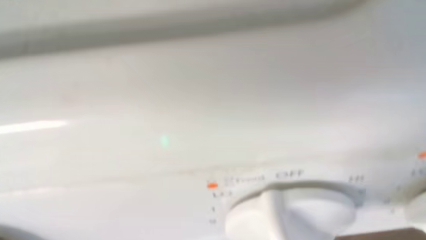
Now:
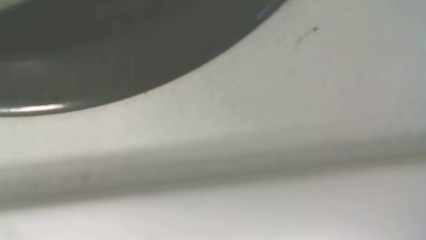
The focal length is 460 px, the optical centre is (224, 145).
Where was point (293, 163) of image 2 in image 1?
[200, 31]
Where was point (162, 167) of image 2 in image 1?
[91, 38]
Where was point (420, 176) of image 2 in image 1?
[298, 34]
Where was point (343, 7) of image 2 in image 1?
out of view
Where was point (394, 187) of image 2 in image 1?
[277, 42]
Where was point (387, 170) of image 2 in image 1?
[272, 29]
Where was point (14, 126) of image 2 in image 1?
out of view
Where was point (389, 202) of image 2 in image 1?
[273, 55]
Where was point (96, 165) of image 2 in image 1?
[35, 37]
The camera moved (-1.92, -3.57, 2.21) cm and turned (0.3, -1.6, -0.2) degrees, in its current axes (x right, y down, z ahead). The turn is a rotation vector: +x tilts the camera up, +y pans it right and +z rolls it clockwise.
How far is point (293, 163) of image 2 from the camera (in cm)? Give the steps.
Same point in image 1: (200, 31)
Lens distortion: small
With the camera's turn undone = (200, 31) rotated by (-0.3, 1.6, 0.2) degrees = (213, 34)
Shift in y = 34 − 163 = -129 px
Pixels from centre = 34 − 145 = -111 px
Depth = (focal length × move down − pixels from centre × move ahead) ÷ shift = (460 × (-3.57) − (-111) × 2.21) ÷ (-129) = (-1642.2 − (-245.31)) ÷ (-129) = -1396.89 ÷ (-129) = 10.8 cm
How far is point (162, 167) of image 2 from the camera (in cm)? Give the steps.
Same point in image 1: (91, 38)
Lens distortion: small
With the camera's turn undone = (91, 38) rotated by (-0.3, 1.6, 0.2) degrees = (105, 41)
Shift in y = 41 − 167 = -126 px
Pixels from centre = 41 − 145 = -104 px
Depth = (focal length × move down − pixels from centre × move ahead) ÷ shift = (460 × (-3.57) − (-104) × 2.21) ÷ (-126) = (-1642.2 − (-229.84)) ÷ (-126) = -1412.36 ÷ (-126) = 11.2 cm
